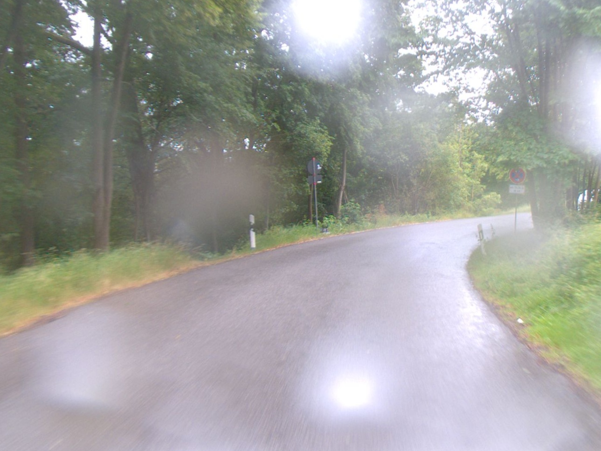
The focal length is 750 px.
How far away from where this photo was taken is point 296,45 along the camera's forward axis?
3195 centimetres

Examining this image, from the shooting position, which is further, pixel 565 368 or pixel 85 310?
pixel 85 310

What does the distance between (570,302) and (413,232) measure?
22307 mm

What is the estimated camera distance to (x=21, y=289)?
10.4 meters

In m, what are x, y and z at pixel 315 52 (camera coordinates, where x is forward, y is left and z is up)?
(34.45, -0.70, 7.58)

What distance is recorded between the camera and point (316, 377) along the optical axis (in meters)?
6.79

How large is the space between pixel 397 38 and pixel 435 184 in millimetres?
39009

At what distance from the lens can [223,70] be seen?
2796cm

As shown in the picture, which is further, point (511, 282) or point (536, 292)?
point (511, 282)

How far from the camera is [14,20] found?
62.2 feet

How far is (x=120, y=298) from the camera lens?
459 inches

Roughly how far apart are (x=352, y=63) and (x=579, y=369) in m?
29.1

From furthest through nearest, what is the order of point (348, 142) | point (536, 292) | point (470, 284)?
point (348, 142) → point (470, 284) → point (536, 292)

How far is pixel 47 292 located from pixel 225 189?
1066 inches

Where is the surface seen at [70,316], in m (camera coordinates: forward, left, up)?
(9.95, 2.95, -1.12)

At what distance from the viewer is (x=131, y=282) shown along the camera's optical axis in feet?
45.0

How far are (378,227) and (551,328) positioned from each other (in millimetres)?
26872

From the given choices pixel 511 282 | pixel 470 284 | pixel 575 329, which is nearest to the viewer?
pixel 575 329

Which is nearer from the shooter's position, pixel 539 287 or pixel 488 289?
pixel 539 287

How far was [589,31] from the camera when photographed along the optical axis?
1581 cm

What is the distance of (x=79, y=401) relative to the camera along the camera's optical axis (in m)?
5.95

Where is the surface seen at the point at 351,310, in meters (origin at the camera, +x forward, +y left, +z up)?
(10.81, -0.74, -1.16)

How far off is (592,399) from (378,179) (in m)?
48.3
